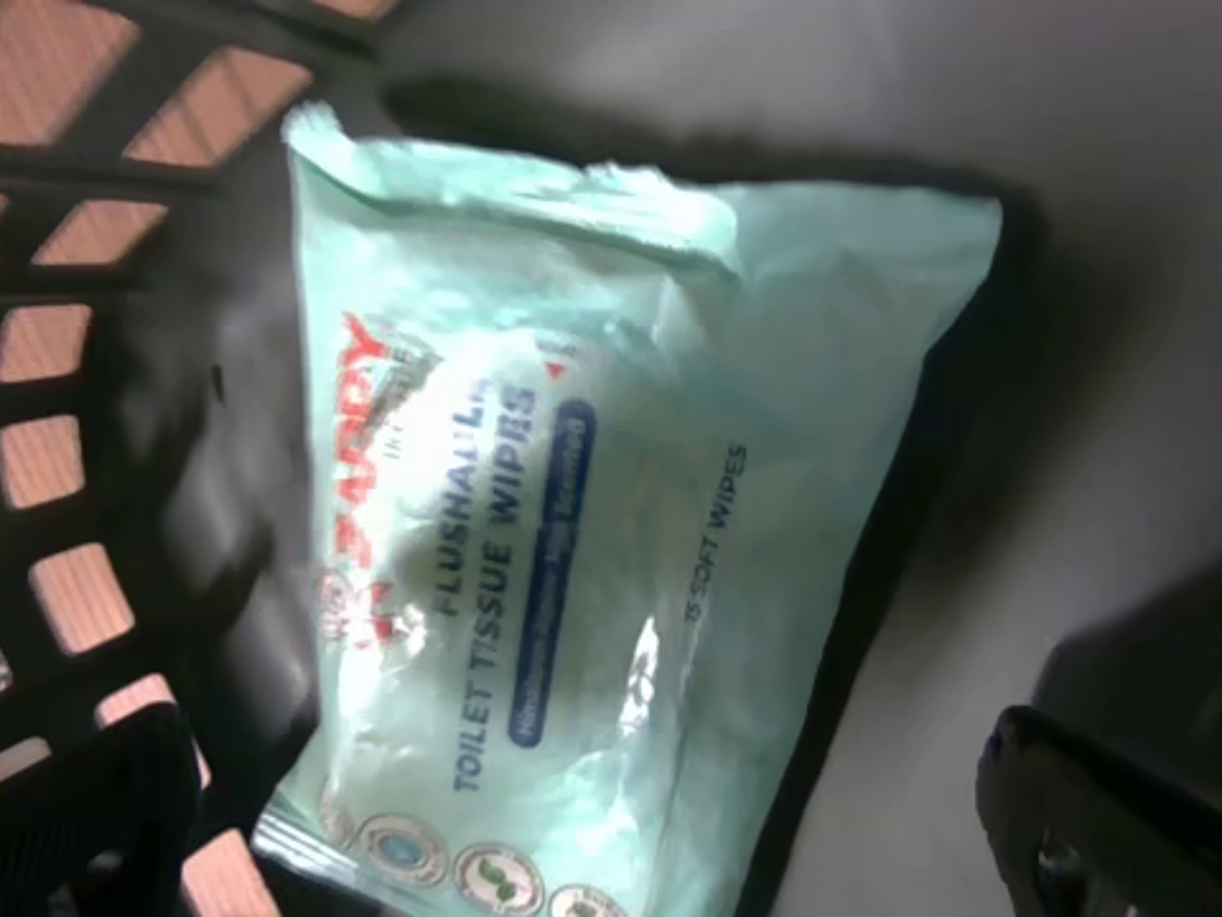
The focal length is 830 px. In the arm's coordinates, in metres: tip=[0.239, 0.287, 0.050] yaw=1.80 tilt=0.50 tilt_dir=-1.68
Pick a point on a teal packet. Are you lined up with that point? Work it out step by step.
Teal packet: at (617, 345)
Spot straight below the gripper: (608, 710)
Gap right in the image ≈ 0.000 m
Gap up in the image ≈ 0.045 m
Image right, in the arm's axes = (cos(yaw), sin(yaw)) = (cos(1.80), sin(1.80)) = (-0.227, 0.974)
Image up, in the arm's axes = (-sin(yaw), cos(yaw)) = (-0.974, -0.227)
Move = gap right · image right + gap up · image up = 0.000 · (-0.227, 0.974) + 0.045 · (-0.974, -0.227) = (-0.044, -0.010) m
New position = tip + move = (0.239, 0.287) + (-0.044, -0.010) = (0.195, 0.277) m
Distance to move = √((-0.044)² + (-0.010)²) = 0.045 m
Lined up (within 0.02 m)? 0.045 ≥ 0.02, so no
